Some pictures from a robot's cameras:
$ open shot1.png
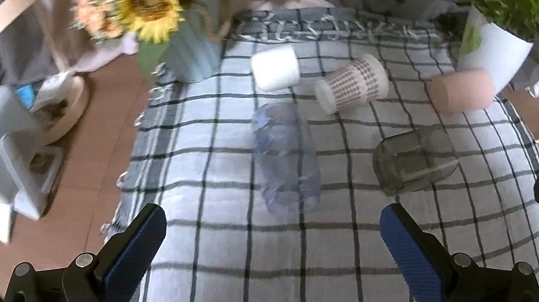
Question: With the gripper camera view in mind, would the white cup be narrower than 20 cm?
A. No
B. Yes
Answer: B

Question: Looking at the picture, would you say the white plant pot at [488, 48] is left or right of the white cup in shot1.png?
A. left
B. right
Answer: B

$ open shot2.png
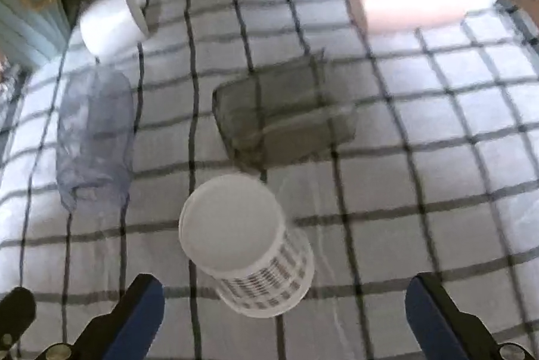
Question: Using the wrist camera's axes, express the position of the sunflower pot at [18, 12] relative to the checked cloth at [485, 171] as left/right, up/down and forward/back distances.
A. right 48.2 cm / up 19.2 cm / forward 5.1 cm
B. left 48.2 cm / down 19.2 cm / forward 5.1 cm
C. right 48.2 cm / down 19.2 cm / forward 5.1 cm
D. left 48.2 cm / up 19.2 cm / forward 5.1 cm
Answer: D

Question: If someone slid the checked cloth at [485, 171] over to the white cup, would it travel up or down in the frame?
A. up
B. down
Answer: B

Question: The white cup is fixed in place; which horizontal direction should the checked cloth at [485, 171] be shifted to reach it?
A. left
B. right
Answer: A

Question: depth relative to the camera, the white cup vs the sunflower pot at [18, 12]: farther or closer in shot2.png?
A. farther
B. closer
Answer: B

